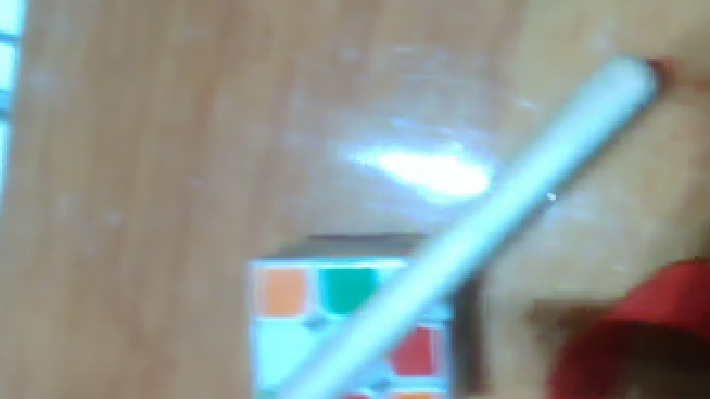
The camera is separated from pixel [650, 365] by 31.6cm.
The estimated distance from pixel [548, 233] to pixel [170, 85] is 13.6cm.
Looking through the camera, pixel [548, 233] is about 32.1cm away.
